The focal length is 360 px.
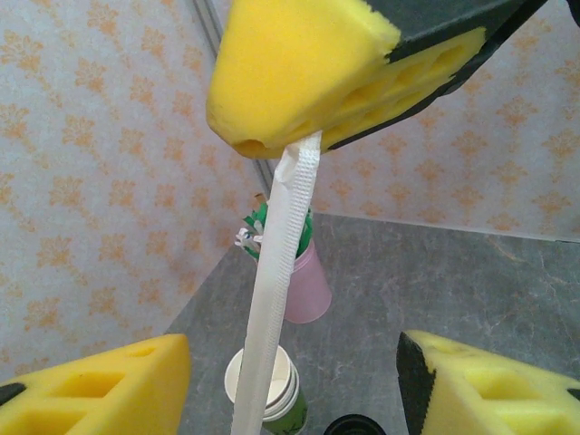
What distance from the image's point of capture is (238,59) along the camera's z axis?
0.231ft

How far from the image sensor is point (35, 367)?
0.54 metres

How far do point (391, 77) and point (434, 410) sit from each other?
6.8cm

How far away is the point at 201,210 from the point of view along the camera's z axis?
79.2 centimetres

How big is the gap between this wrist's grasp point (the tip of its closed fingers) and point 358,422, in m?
0.45

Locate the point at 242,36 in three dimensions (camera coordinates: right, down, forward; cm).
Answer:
(-0.8, -3.5, 6.9)

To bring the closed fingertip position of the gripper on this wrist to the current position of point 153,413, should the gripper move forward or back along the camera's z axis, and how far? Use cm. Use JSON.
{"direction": "back", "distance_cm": 1.9}

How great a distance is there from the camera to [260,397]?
0.313ft

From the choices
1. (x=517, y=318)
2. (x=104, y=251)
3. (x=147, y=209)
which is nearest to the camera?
(x=517, y=318)

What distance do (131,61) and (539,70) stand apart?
2.143ft

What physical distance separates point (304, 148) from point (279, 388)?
411 mm

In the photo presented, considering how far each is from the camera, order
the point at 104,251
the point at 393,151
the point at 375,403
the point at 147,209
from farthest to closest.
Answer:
the point at 393,151 > the point at 147,209 > the point at 104,251 > the point at 375,403

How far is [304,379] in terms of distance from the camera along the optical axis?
1.885ft

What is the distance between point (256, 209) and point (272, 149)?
883 millimetres

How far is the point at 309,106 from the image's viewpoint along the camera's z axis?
0.07 metres

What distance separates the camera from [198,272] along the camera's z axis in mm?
807

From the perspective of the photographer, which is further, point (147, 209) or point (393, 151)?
point (393, 151)

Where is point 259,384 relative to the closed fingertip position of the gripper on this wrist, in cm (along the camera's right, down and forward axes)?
(-0.8, 0.9, 0.0)

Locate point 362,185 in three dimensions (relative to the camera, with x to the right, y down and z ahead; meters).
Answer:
(0.180, -0.078, 0.842)

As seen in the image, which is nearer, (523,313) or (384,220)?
(523,313)

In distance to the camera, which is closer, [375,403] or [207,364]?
[375,403]

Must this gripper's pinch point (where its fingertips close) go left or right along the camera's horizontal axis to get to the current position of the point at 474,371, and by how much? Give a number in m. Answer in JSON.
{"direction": "right", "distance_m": 0.036}

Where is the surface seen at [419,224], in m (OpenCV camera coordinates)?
(0.314, 0.014, 0.837)

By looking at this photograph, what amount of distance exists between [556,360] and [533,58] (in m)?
0.44

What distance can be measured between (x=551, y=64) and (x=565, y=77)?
0.095 ft

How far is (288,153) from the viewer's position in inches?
3.19

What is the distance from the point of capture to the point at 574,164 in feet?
1.95
